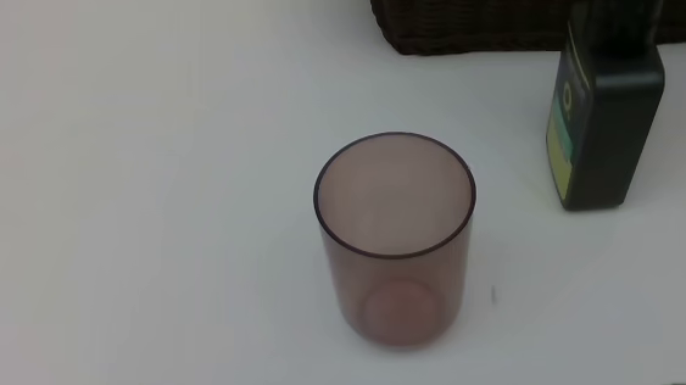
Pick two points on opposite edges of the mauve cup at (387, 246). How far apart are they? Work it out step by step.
Physical size ~ 10.8 cm
Edges: (375, 340), (403, 133)
Size in pixels = sqrt((403 - 375)**2 + (340 - 133)**2) = 209 px
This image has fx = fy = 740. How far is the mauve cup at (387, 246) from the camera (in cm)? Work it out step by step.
Depth = focal length * physical size / size in pixels = 740 * 10.8 / 209 = 38.2 cm
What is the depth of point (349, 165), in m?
0.341
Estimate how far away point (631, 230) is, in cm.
43.7
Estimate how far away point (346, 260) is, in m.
0.321
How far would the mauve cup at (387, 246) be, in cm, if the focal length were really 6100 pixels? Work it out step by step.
Depth = focal length * physical size / size in pixels = 6100 * 10.8 / 209 = 315.2 cm
